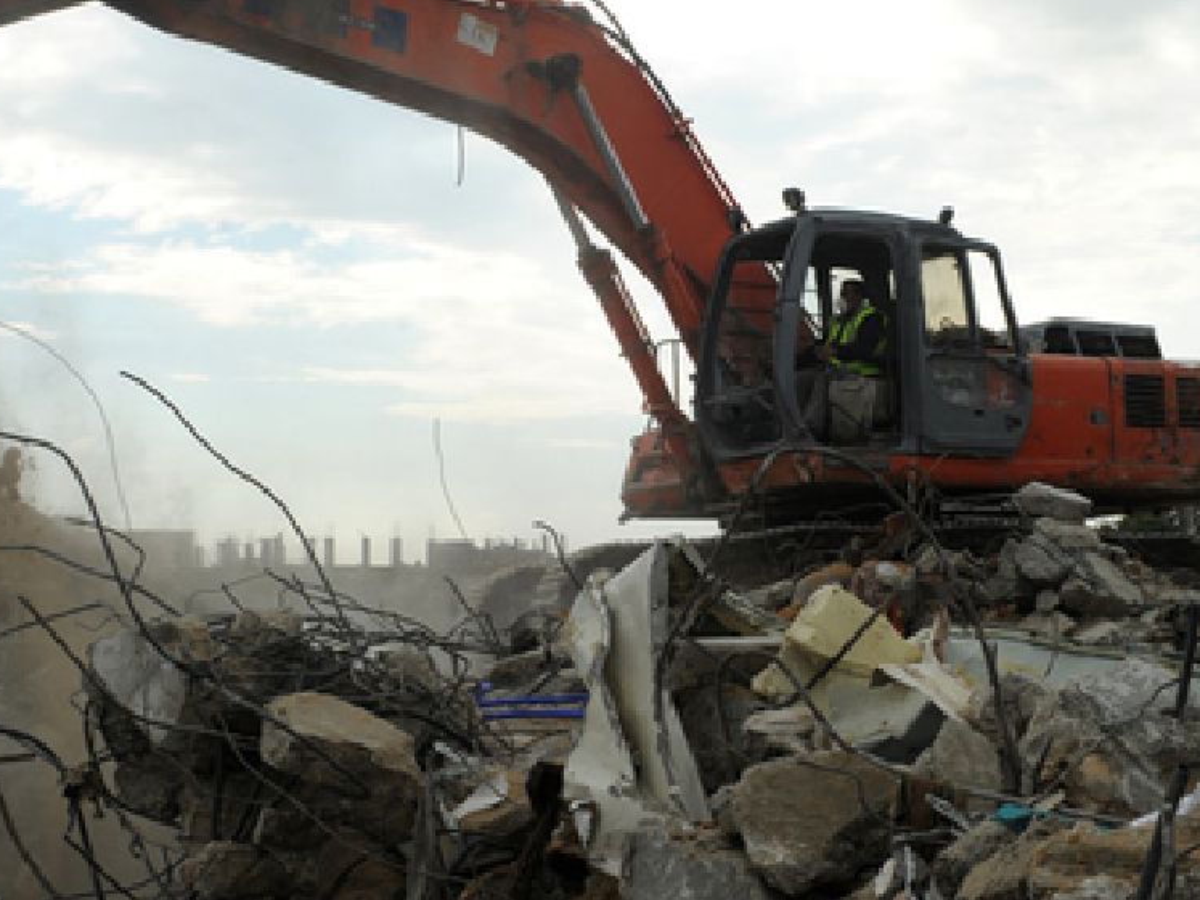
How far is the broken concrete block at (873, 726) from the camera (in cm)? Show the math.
Opposite edges: (819, 696), (933, 742)
Real span ≈ 32.8 cm
Apparent span = sqrt((933 - 819)^2 + (742 - 696)^2) = 123 px
Focal length ≈ 1680 px
Distance from the camera = focal length * real span / apparent span = 1680 * 32.8 / 123 = 448.0 cm
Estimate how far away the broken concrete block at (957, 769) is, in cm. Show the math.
Opposite edges: (929, 745), (1002, 797)
Real span ≈ 21.0 cm
Apparent span = sqrt((1002 - 929)^2 + (797 - 745)^2) = 90 px
Distance from the camera = focal length * real span / apparent span = 1680 * 21.0 / 90 = 392.0 cm
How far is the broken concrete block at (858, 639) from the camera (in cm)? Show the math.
Opposite edges: (780, 649), (920, 649)
Real span ≈ 39.0 cm
Apparent span = 920 - 780 = 140 px
Distance from the camera = focal length * real span / apparent span = 1680 * 39.0 / 140 = 468.0 cm
